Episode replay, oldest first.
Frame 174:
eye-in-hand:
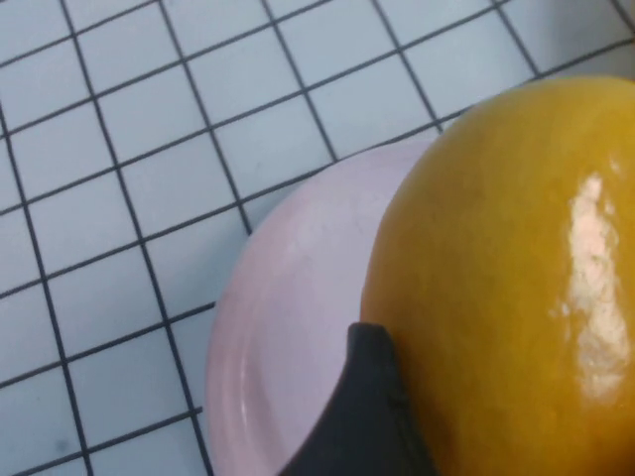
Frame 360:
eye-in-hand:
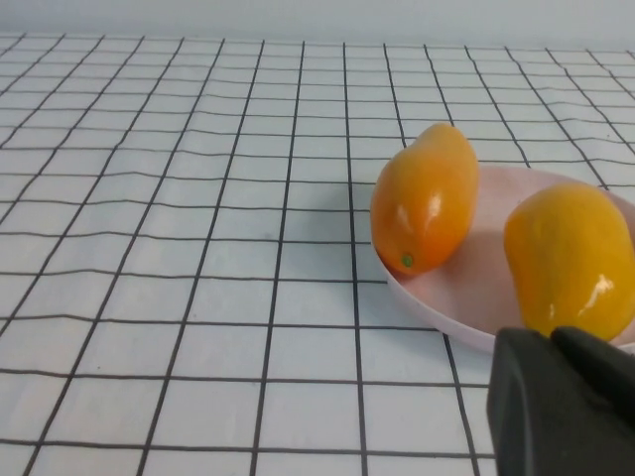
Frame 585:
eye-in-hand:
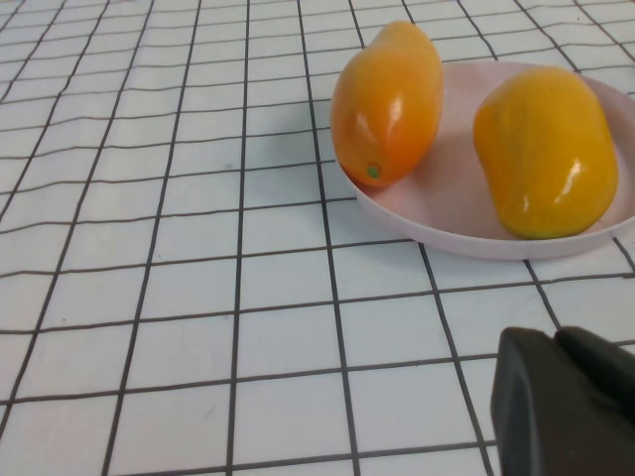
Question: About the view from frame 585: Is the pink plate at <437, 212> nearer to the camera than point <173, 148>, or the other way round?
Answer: Comparing point <173, 148> and the pink plate at <437, 212>, the smaller distance from the camera belongs to the pink plate at <437, 212>.

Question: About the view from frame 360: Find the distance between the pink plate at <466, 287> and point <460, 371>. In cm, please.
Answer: Taking depth into account, the pink plate at <466, 287> and point <460, 371> are 6.6 cm apart.

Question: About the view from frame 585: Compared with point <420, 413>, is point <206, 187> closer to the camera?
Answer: no

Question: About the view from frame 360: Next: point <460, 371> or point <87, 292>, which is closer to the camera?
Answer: Between point <460, 371> and point <87, 292>, the one closer to the camera is point <460, 371>.

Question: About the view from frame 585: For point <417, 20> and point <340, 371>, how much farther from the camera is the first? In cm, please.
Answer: The front-to-back separation from point <340, 371> back to point <417, 20> is 26.9 cm.

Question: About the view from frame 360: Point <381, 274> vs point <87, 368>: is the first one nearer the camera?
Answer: no

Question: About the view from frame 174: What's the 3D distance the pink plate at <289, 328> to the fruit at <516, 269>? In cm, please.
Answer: The fruit at <516, 269> lies at a distance from the pink plate at <289, 328> of about 18.6 cm.

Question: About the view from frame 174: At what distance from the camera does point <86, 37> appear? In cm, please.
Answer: Seen from the camera, point <86, 37> lies at a depth of 32.7 cm.

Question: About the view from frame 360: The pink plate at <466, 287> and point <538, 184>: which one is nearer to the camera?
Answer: Weighing the pink plate at <466, 287> against point <538, 184> for camera distance, the nearer is the pink plate at <466, 287>.

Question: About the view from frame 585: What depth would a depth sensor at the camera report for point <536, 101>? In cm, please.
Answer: The range from the camera to point <536, 101> is 29.3 cm.

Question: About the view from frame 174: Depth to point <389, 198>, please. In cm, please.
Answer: The depth of point <389, 198> is 26.6 cm.

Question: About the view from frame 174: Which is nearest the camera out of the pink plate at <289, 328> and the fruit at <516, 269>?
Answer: Comparing how far the pink plate at <289, 328> and the fruit at <516, 269> are from the camera, the nearer is the fruit.

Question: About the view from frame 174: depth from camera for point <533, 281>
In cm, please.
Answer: The camera is separated from point <533, 281> by 8.1 cm.

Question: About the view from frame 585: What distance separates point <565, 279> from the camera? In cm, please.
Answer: Point <565, 279> is at a depth of 28.9 cm.

